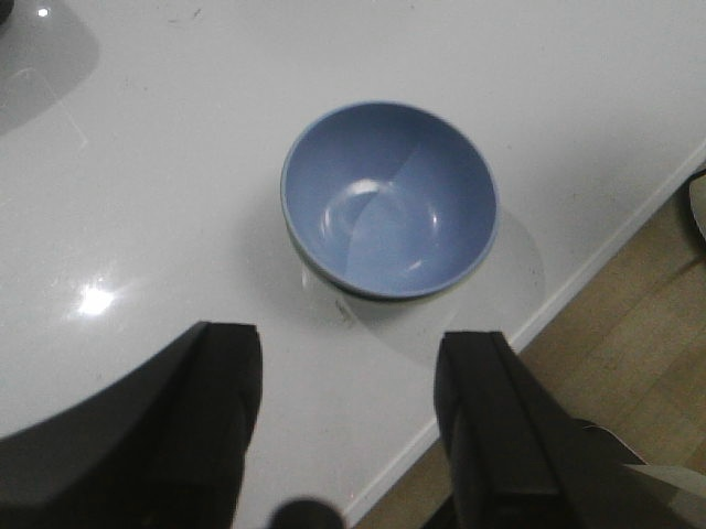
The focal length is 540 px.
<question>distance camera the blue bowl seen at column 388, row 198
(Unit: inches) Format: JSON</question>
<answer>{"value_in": 15.1}</answer>
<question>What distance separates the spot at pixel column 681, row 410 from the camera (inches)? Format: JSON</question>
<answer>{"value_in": 42.4}</answer>
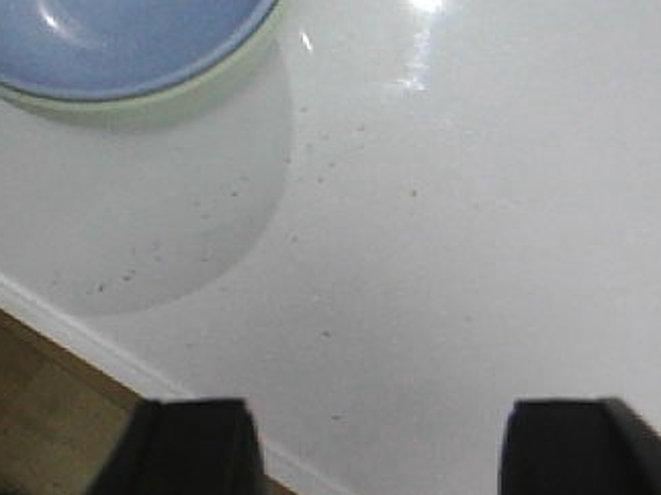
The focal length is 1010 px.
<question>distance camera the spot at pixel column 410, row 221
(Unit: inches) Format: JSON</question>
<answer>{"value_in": 14.3}</answer>
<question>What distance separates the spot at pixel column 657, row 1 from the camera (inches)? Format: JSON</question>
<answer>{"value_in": 15.4}</answer>
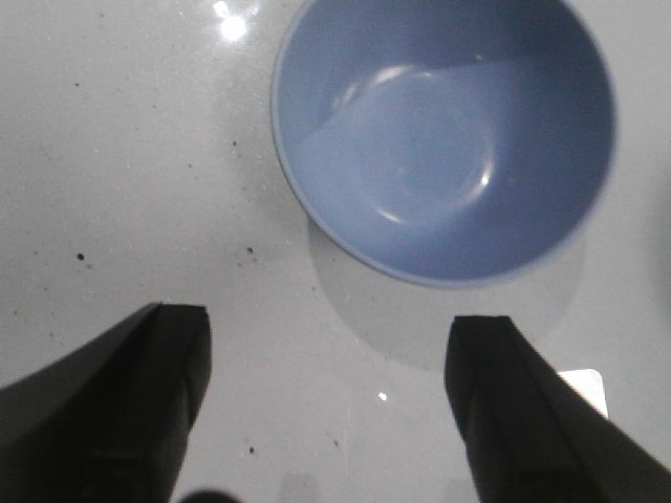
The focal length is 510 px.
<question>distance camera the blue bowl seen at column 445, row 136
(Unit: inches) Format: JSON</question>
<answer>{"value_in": 10.0}</answer>
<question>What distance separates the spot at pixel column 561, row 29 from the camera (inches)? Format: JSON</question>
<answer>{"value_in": 8.4}</answer>
